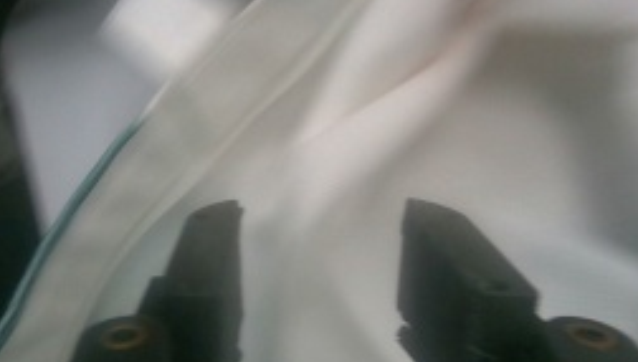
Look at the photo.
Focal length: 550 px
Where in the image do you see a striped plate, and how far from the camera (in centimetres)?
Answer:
not in frame
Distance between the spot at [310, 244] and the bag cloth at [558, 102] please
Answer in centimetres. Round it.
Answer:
about 10 cm
